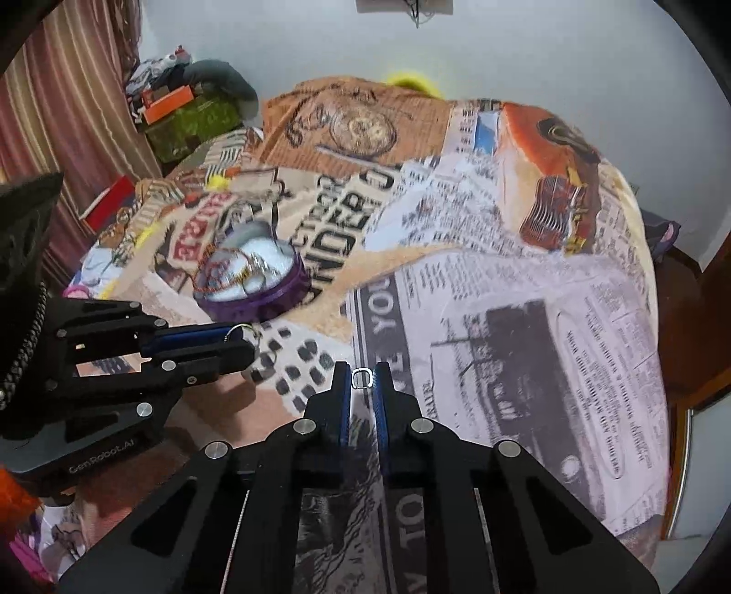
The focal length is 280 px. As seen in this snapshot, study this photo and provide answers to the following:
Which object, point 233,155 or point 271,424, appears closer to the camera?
point 271,424

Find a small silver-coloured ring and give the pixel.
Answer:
(361, 378)

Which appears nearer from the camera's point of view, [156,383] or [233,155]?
[156,383]

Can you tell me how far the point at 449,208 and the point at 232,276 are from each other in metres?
0.22

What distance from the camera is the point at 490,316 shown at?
0.571 ft

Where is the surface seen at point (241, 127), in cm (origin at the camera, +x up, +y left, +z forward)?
(112.2, 73.9, 145.3)

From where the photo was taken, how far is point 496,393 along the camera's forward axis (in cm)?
15.0

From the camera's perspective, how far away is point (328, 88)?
0.47m

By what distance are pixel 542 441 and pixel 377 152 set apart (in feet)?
1.63

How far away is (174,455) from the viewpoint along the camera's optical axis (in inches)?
4.71

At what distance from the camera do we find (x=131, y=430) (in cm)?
6.9

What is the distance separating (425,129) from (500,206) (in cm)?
31.6

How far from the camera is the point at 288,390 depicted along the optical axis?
0.15 metres

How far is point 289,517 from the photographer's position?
0.05 metres

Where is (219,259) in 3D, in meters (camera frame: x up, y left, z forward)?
(0.042, 0.133, 0.250)

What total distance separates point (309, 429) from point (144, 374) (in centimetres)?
7.9

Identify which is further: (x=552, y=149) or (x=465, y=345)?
(x=552, y=149)

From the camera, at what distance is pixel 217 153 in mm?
861
